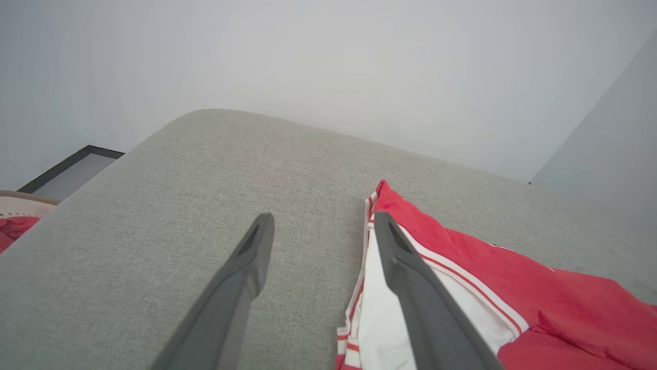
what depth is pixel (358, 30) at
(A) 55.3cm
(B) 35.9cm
(A) 55.3cm
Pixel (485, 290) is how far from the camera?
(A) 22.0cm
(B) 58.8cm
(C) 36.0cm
(A) 22.0cm
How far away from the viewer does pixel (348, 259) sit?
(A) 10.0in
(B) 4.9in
(A) 10.0in
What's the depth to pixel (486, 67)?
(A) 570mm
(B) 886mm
(A) 570mm
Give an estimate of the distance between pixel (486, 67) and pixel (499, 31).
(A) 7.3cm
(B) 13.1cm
(A) 7.3cm
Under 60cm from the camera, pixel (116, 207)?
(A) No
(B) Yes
(B) Yes
